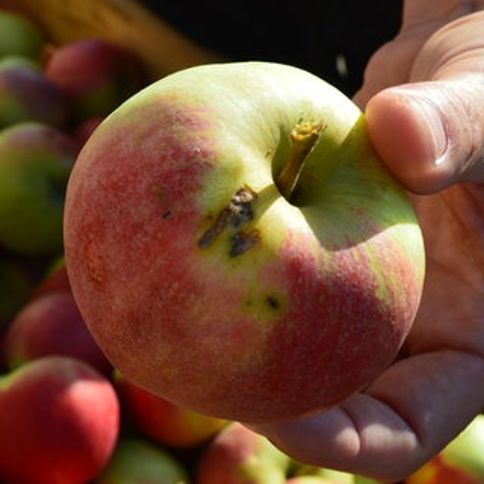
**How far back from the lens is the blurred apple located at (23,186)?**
0.629 meters

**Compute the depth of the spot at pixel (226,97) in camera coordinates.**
0.361 meters

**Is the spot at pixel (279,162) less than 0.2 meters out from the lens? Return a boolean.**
False

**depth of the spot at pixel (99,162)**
0.365 meters

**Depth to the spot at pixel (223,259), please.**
0.347 meters

